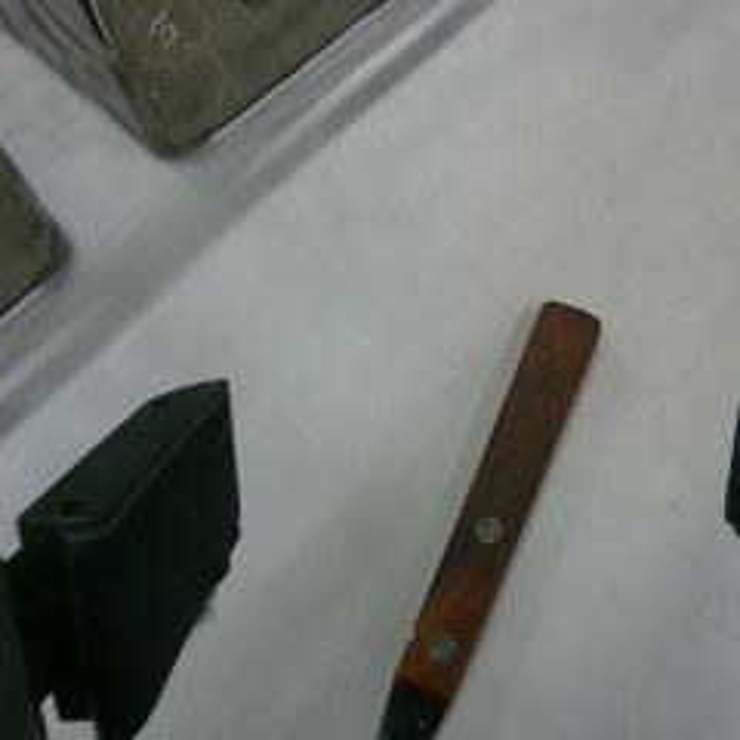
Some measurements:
1. The length of the brown wooden handle is what?
Around 3.8 in
2. How far is the brown wooden handle from where the picture was taken?
Around 6.6 in
3. What's the minimum gripper opening that fits around the brown wooden handle?
Around 0.5 in
